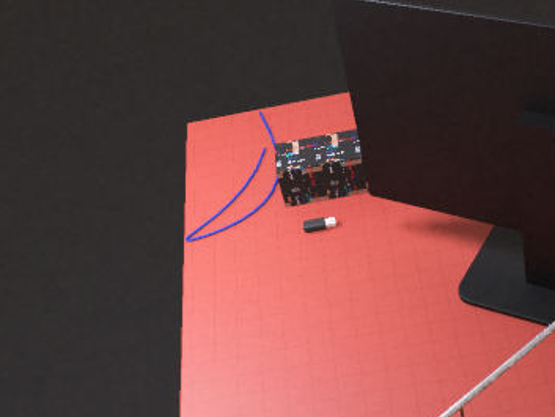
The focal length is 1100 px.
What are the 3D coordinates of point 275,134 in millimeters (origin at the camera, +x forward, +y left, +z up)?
(1796, 2, 120)

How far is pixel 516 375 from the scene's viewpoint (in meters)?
1.346

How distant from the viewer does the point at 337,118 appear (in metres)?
1.793

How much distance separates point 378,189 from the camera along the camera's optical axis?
4.957ft

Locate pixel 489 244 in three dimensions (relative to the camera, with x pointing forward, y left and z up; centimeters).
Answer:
(150.3, -29.1, -4.9)

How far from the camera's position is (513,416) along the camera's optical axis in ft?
4.277

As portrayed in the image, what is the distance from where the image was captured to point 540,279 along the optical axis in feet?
4.658

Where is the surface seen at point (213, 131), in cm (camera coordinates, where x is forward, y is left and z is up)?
(183.7, 10.7, 12.8)

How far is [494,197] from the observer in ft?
4.595

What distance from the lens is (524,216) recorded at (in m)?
1.356

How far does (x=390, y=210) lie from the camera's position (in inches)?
63.36

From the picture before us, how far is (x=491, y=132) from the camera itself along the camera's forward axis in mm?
1328
